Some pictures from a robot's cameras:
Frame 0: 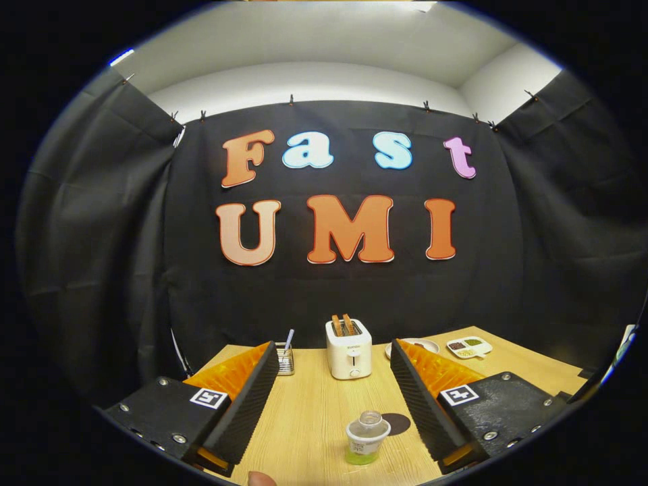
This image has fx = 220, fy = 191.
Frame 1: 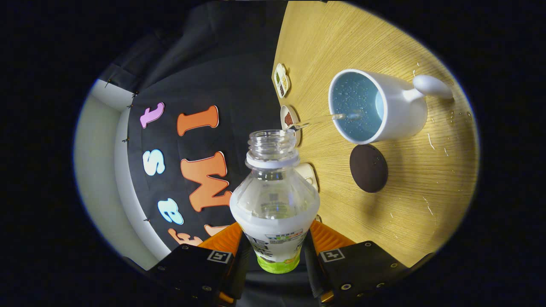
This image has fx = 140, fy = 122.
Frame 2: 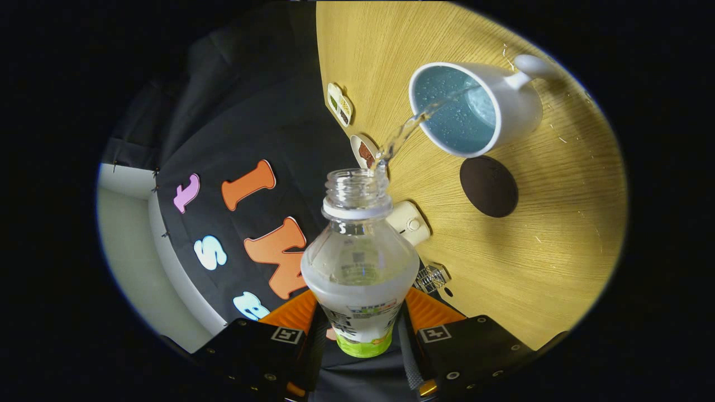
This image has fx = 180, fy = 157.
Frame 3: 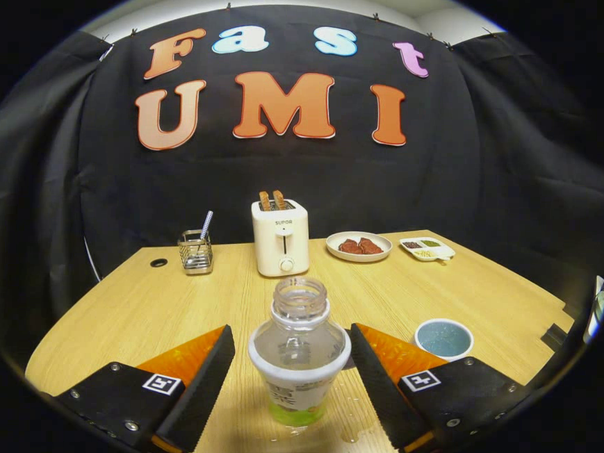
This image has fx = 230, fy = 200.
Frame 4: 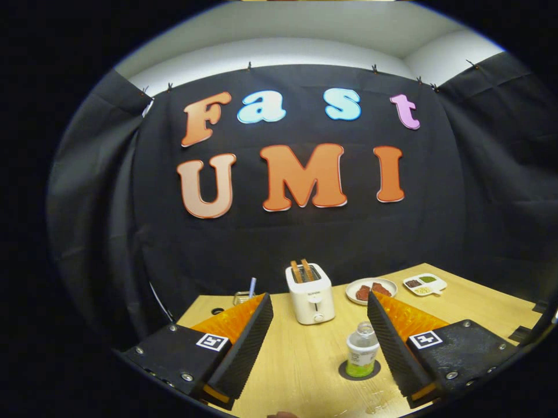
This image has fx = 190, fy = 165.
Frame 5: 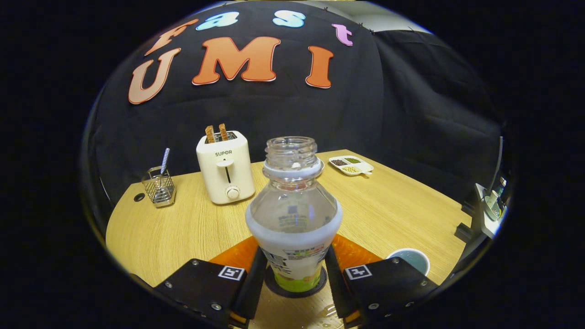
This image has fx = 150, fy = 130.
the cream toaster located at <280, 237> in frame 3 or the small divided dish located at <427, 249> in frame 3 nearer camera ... The cream toaster
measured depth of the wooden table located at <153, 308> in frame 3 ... 335 millimetres
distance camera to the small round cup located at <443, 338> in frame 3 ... 218 millimetres
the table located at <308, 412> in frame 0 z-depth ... 362 millimetres
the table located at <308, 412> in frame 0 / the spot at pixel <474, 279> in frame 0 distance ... 950 millimetres
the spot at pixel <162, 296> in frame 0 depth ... 770 millimetres
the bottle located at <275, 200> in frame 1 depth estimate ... 81 millimetres
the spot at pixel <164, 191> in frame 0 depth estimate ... 867 millimetres
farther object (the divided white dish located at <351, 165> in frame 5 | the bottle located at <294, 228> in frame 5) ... The divided white dish
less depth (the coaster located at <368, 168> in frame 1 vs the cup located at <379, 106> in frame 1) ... The cup
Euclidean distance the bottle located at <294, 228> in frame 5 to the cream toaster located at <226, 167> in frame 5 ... 240 millimetres
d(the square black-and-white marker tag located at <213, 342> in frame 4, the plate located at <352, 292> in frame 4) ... 657 millimetres
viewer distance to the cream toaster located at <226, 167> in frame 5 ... 269 millimetres
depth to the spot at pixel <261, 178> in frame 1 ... 87 millimetres
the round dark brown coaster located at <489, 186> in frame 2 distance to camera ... 202 millimetres
